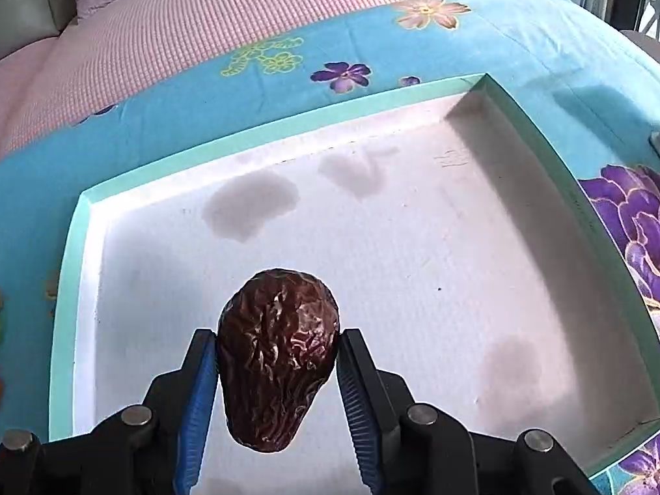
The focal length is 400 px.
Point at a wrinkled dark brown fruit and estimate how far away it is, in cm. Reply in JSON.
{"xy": [276, 329], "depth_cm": 10.5}
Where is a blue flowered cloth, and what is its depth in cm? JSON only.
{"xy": [331, 62], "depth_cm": 31.6}
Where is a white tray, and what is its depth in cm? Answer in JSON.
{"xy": [446, 247], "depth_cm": 19.9}
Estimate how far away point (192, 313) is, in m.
0.219
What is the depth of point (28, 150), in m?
0.385
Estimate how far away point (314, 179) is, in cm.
24.7
